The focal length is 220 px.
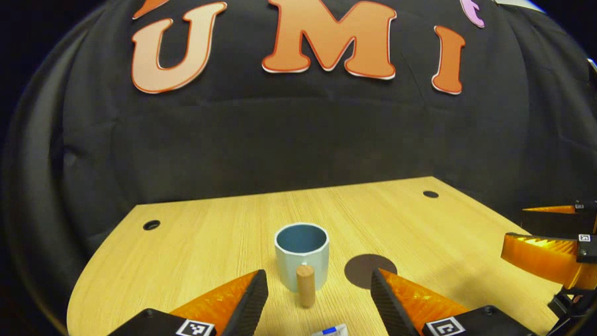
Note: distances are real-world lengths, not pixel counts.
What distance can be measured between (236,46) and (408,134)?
0.530 metres

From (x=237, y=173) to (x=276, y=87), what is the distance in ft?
0.855

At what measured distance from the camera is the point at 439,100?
0.516m

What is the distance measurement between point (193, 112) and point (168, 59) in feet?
0.606

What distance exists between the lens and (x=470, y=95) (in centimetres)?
47.0

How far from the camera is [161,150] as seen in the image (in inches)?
18.72

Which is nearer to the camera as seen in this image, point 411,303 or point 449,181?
point 411,303

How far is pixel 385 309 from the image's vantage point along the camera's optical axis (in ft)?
0.283

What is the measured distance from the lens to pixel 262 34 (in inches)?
15.53

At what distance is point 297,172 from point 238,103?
0.250m

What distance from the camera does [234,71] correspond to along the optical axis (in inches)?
16.80

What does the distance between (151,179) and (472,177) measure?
0.991m

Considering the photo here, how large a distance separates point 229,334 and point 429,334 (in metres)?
0.084

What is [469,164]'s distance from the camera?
1.708 feet

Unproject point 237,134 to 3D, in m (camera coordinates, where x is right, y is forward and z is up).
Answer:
(-0.146, 0.493, 0.094)

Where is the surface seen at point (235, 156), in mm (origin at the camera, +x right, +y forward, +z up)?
(-156, 513, 34)

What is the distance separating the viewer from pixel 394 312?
0.074 meters

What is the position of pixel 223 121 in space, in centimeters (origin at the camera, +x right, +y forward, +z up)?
(-18.0, 47.4, 12.8)

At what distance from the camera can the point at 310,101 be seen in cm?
48.5

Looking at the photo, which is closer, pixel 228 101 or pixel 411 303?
pixel 411 303

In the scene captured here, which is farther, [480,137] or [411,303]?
[480,137]
